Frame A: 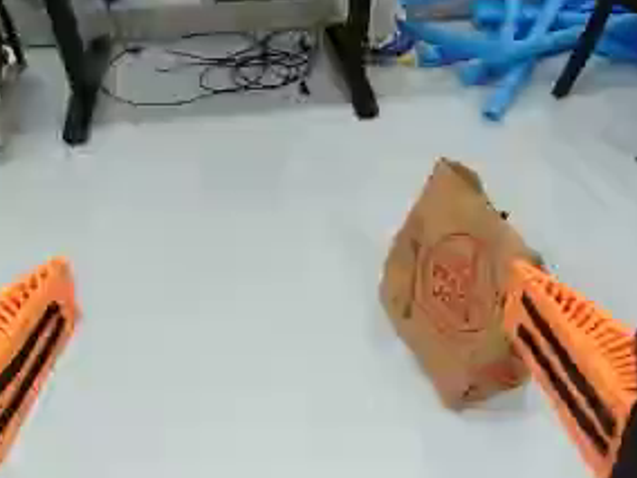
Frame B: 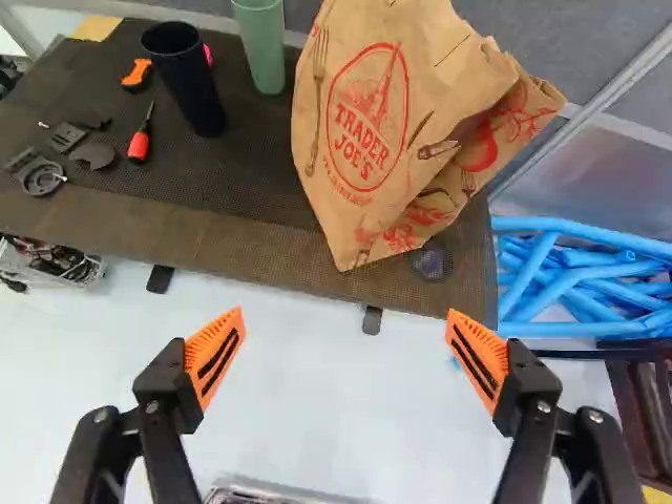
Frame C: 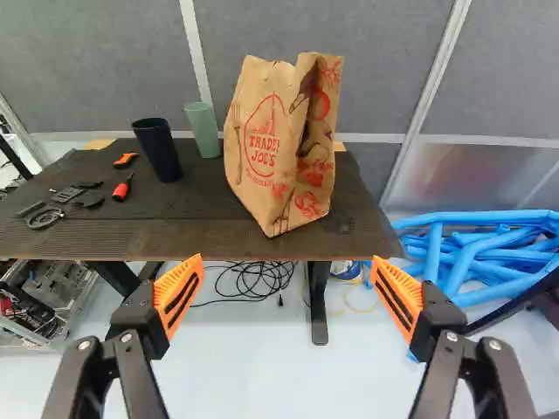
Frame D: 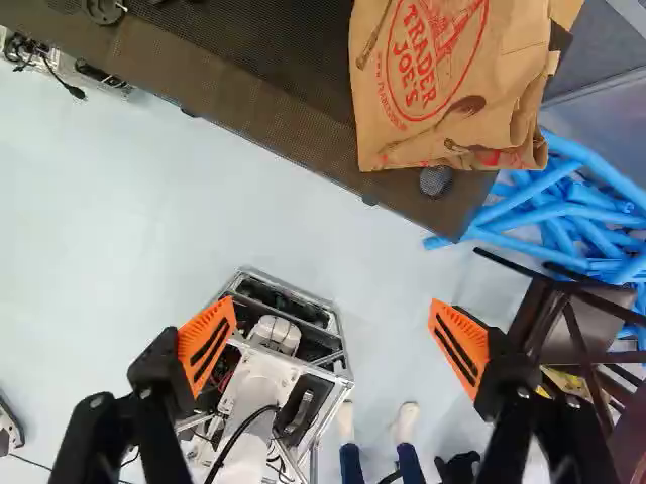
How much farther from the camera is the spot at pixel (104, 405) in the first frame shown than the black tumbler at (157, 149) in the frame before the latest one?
0.48 meters.
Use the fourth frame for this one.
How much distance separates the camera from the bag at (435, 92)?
Approximately 0.34 meters.
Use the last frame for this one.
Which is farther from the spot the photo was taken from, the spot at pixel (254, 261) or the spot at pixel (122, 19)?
The spot at pixel (254, 261).
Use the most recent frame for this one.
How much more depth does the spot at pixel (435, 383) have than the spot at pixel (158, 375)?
Approximately 1.39 meters.
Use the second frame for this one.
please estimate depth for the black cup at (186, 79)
Approximately 0.40 meters.
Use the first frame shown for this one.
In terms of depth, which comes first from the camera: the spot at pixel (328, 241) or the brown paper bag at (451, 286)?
The brown paper bag at (451, 286).
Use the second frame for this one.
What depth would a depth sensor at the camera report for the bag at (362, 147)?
Approximately 0.36 meters.
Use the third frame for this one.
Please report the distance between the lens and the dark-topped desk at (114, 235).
Approximately 0.47 meters.
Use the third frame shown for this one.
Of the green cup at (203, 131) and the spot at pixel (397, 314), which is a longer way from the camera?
The green cup at (203, 131).
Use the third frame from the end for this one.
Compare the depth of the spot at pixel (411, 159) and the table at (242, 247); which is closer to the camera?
The spot at pixel (411, 159).
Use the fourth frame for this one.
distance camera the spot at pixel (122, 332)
Approximately 1.28 meters.
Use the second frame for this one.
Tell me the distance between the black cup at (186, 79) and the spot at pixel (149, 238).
Approximately 0.27 meters.
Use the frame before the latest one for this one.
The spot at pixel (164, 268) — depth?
Approximately 1.18 meters.
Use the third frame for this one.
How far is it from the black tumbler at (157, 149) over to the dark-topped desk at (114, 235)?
Approximately 0.25 meters.
